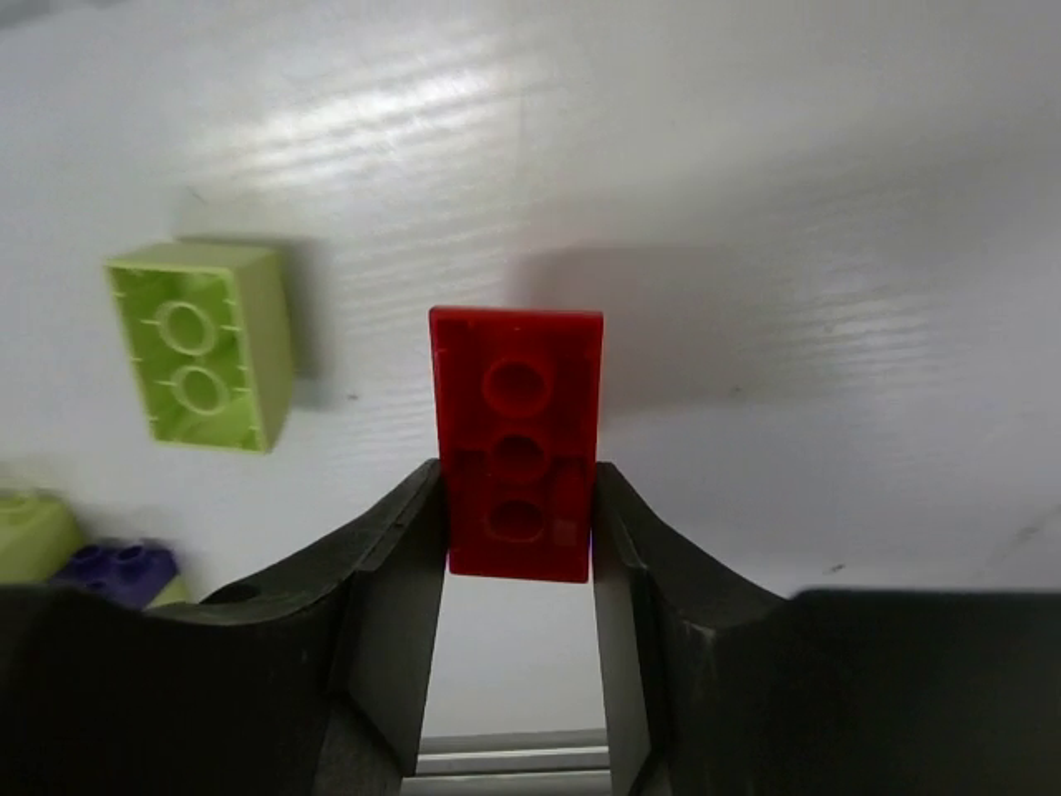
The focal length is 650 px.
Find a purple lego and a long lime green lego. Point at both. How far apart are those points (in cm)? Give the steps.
Purple lego: pixel (123, 572), depth ≈ 20.3 cm
Long lime green lego: pixel (201, 305), depth ≈ 15.1 cm
Gap across the image ≈ 9.4 cm
Depth gap = 20.3 - 15.1 = 5.2 cm
Distance = √(gap across the image² + depth gap²) = √(9.4² + 5.2²) = 10.7 cm
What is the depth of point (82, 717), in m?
0.037
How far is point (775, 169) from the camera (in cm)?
14.0
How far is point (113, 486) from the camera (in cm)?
20.4
